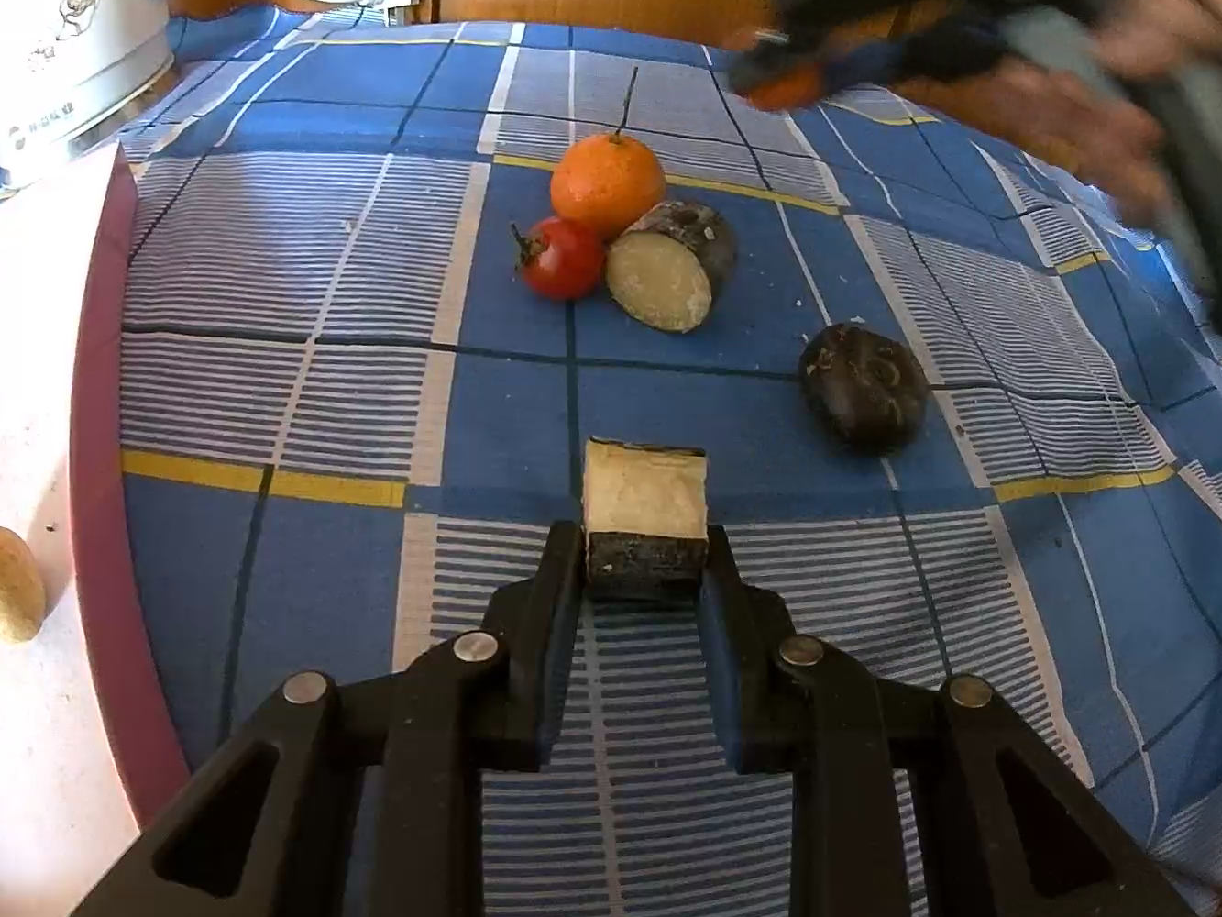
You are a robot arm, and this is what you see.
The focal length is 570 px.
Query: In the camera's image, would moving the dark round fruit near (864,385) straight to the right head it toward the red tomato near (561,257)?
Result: no
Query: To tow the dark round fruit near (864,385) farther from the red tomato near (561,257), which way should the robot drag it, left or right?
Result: right
